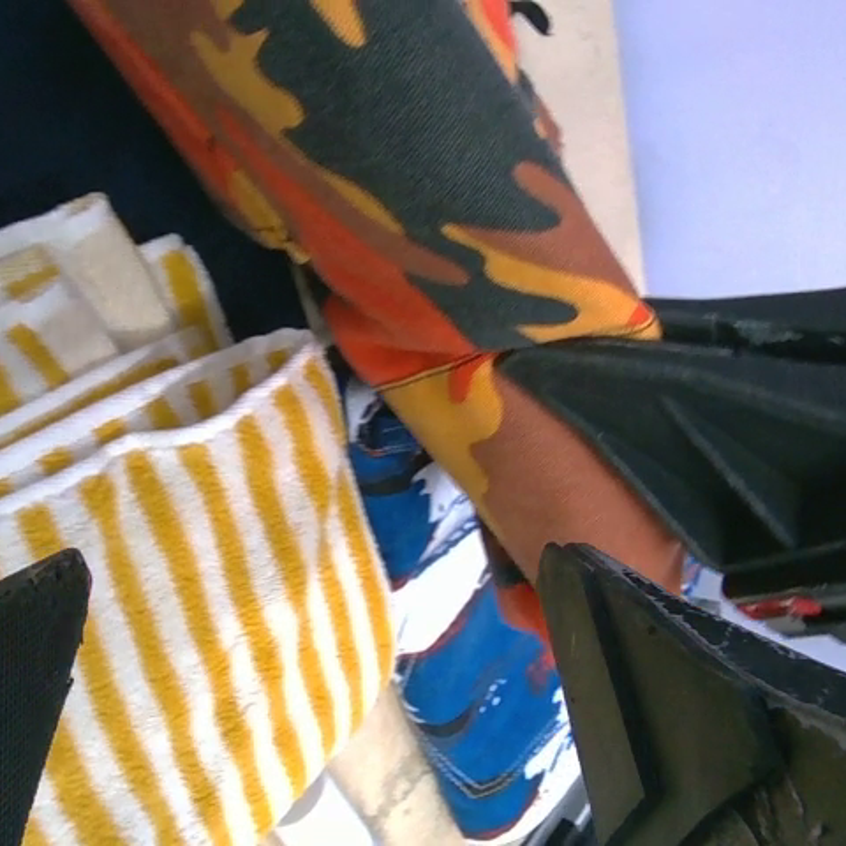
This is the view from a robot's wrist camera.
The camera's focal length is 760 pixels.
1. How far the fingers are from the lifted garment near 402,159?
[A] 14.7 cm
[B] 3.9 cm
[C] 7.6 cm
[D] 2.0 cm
C
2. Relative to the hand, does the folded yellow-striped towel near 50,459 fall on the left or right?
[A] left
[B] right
A
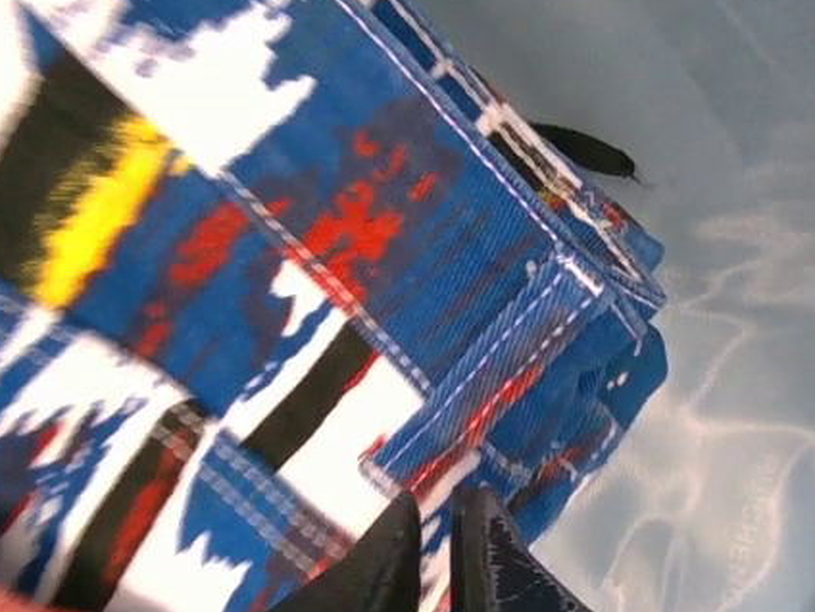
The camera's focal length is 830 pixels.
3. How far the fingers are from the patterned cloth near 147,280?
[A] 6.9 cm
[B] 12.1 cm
A
